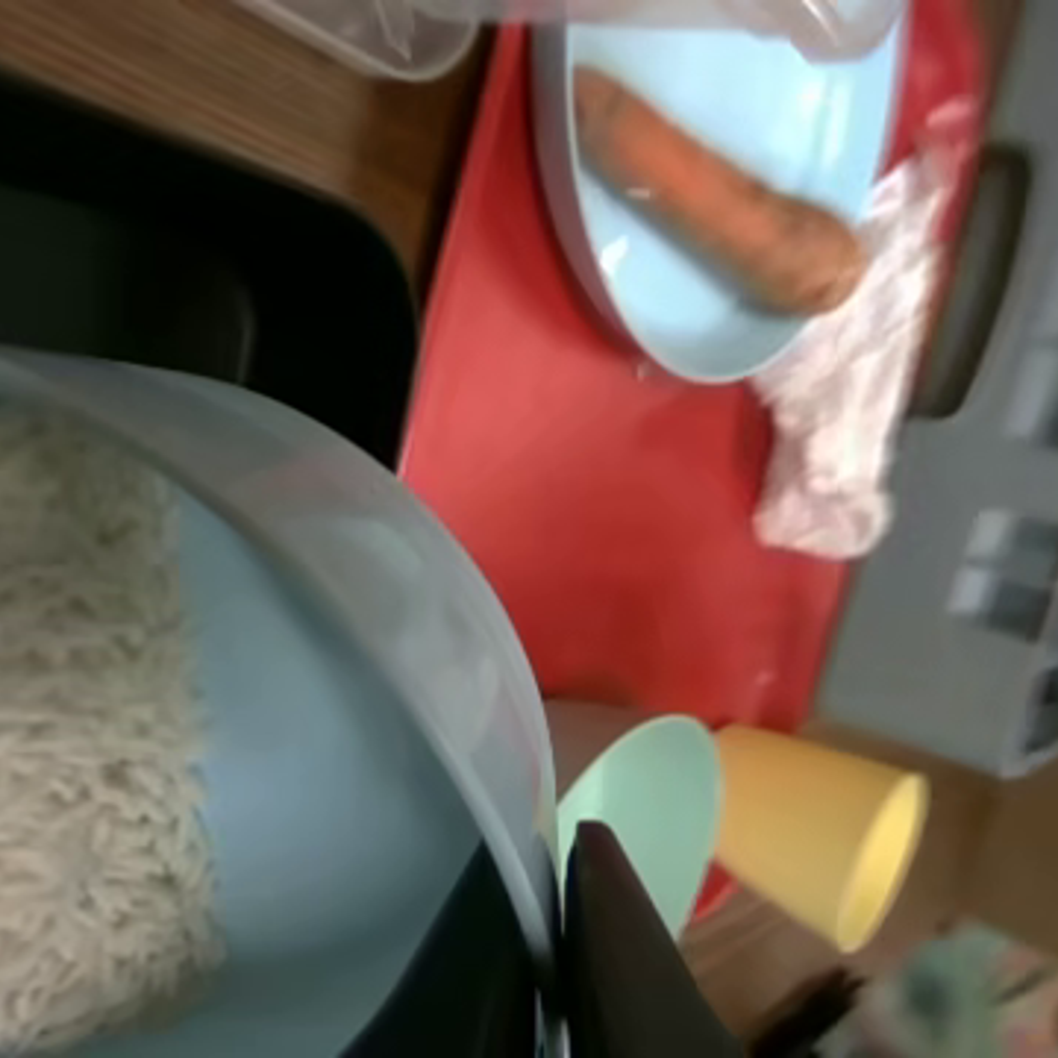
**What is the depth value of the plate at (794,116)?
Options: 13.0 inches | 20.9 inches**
13.0 inches

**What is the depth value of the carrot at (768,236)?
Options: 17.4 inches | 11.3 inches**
11.3 inches

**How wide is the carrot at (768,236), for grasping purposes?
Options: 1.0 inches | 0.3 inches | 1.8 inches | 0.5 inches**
1.0 inches

